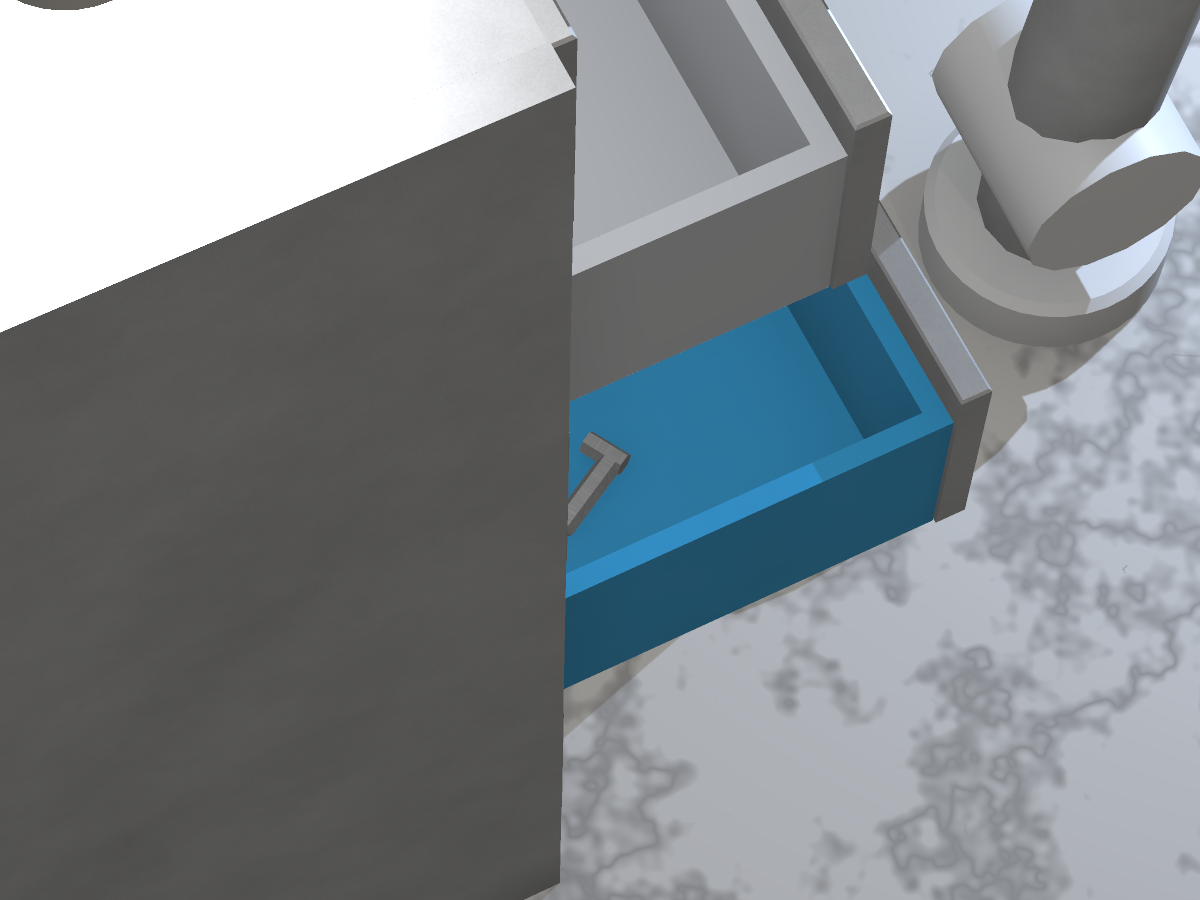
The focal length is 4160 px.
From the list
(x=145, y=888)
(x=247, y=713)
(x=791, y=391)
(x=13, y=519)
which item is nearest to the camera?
(x=13, y=519)

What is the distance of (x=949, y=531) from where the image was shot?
5.413 feet

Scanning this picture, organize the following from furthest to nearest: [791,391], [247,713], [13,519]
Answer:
[791,391] > [247,713] > [13,519]

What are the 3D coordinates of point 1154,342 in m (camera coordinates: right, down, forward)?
(0.225, -0.044, 1.686)

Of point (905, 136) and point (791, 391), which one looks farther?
point (905, 136)

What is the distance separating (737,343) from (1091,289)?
0.635 feet

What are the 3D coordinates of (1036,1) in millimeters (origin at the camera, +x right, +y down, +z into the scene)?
(162, -167, 1548)

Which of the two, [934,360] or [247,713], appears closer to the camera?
[247,713]

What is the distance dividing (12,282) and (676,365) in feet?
1.794

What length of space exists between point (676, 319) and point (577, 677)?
25.9 cm

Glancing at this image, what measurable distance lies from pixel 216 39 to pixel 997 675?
2.186 feet

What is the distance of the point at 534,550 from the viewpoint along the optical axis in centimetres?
128.3

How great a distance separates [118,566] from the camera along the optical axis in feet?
3.771

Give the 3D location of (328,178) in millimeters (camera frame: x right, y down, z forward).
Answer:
(-67, -67, 1021)

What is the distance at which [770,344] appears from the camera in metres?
1.531

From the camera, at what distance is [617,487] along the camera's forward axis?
1.506 m

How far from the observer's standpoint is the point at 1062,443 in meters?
1.667

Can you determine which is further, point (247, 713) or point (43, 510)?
point (247, 713)

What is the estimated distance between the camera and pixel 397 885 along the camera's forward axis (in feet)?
4.915

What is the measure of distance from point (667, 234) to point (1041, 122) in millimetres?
416

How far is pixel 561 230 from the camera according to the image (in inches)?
43.24

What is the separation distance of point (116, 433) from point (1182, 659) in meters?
0.660

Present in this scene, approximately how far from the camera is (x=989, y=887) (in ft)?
5.210
